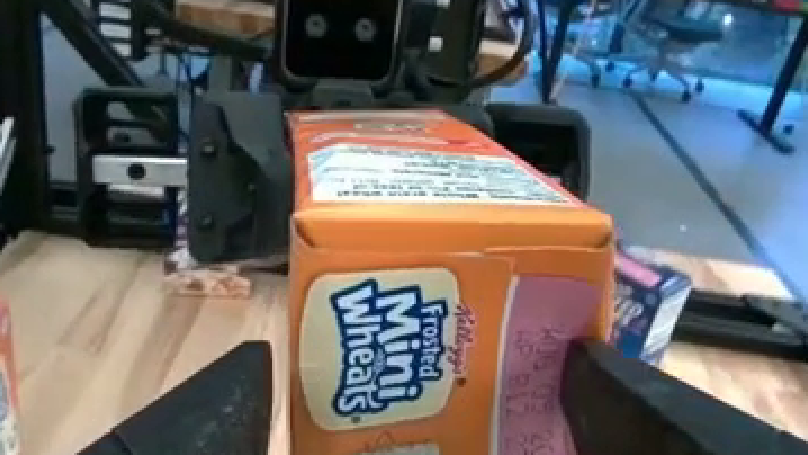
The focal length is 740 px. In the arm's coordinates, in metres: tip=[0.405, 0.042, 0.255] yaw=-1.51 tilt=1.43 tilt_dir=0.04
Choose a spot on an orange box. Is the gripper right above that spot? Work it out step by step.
Orange box: at (453, 278)
Going straight down, the gripper lands at: (434, 382)
Gap right in the picture: about 0.000 m
Gap up in the picture: about 0.003 m
Picture right, in the arm's axes = (cos(yaw), sin(yaw)) = (cos(-1.51), sin(-1.51)) = (0.061, -0.998)
Picture up, in the arm's axes = (-sin(yaw), cos(yaw)) = (0.998, 0.061)
Move = gap right * picture right + gap up * picture up = 0.000 * (0.061, -0.998) + 0.003 * (0.998, 0.061) = (0.003, 0.000) m
New position = tip + move = (0.405, 0.042) + (0.003, 0.000) = (0.408, 0.042) m
Length of the move = sqrt(0.003^2 + 0.000^2) = 0.003 m
Lined up (within 0.02 m)? 0.003 < 0.02, so yes
